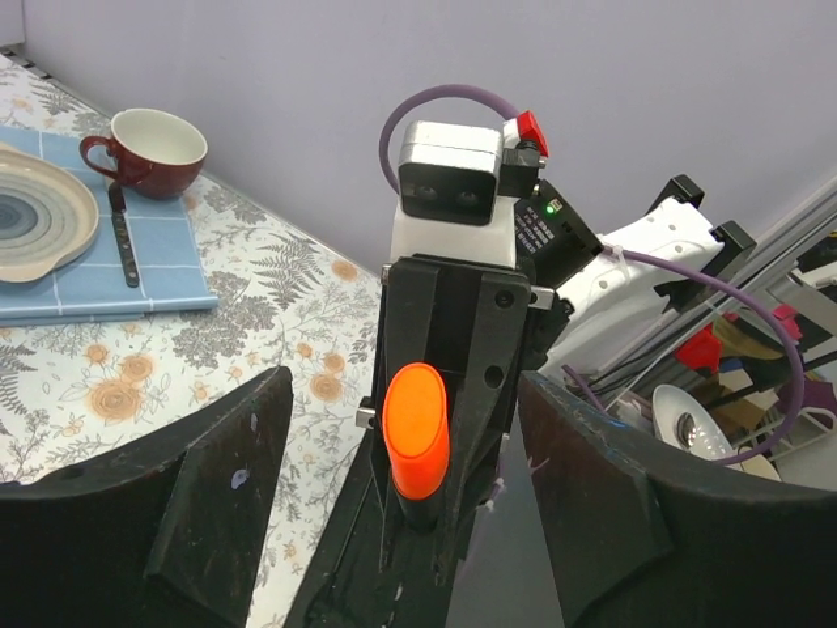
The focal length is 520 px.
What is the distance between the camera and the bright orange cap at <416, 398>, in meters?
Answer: Roughly 0.126 m.
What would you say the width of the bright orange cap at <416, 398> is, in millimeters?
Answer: Roughly 16 mm.
